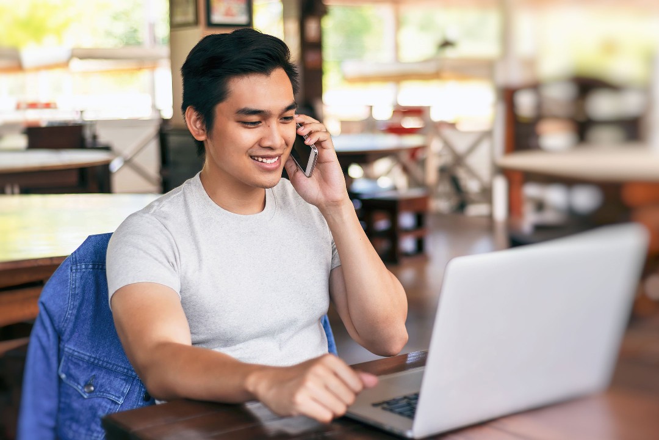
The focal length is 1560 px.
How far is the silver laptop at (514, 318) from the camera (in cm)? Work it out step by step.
Opposite edges: (347, 414), (644, 228)
Real size ≈ 42.1 cm
Apparent size = √((644 − 347)² + (414 − 228)²) = 350 px
Distance = focal length × real size / apparent size = 1560 × 42.1 / 350 = 187.6 cm
